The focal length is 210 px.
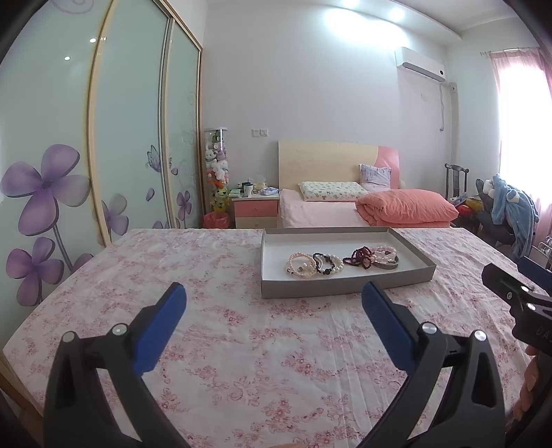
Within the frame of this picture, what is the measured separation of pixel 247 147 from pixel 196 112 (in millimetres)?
723

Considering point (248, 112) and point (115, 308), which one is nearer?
point (115, 308)

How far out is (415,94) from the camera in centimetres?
204.0

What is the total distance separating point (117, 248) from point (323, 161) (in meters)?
2.20

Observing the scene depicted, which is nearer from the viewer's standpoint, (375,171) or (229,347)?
(229,347)

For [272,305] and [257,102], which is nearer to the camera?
[272,305]

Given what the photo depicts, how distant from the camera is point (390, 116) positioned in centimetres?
216.3

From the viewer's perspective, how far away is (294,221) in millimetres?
1519

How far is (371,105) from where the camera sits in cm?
212.4

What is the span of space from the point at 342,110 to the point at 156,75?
6.470ft

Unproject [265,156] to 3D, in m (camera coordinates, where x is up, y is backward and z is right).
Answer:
(0.757, -2.319, -0.120)

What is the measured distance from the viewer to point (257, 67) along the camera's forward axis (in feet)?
6.39

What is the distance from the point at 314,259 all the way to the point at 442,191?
3311 millimetres

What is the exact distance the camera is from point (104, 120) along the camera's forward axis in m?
0.72

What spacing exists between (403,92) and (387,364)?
3.07 m

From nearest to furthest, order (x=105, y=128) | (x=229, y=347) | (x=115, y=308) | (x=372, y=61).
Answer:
1. (x=229, y=347)
2. (x=115, y=308)
3. (x=105, y=128)
4. (x=372, y=61)

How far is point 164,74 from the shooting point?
1.18 meters

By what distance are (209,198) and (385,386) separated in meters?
2.29

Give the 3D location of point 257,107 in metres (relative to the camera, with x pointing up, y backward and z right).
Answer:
(1.296, -2.124, -0.207)

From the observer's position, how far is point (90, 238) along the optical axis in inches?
26.73

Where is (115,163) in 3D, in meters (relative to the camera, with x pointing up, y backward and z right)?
(0.333, -0.892, -0.875)

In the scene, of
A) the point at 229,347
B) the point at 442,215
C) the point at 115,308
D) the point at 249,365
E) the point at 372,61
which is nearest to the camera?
the point at 249,365

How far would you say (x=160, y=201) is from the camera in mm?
1452
